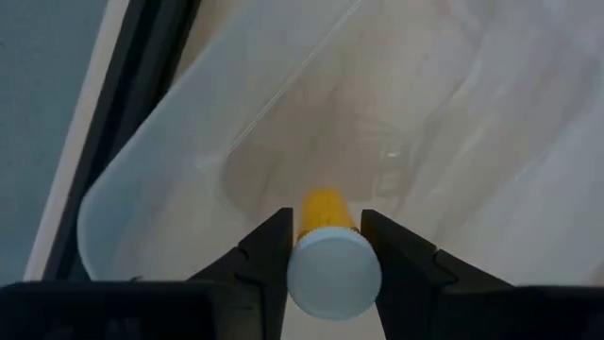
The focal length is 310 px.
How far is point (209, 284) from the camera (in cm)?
3.8
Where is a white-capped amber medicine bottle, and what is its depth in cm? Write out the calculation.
Location: (328, 260)
Endpoints: (293, 246), (380, 265)
Size in the image = √((380 − 293)² + (265 − 246)²) = 89 px
Real size ≈ 2.4 cm
Distance from the camera = focal length × real size / size in the image = 310 × 2.4 / 89 = 8.4 cm
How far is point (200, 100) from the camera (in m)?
0.137
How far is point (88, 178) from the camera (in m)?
0.141
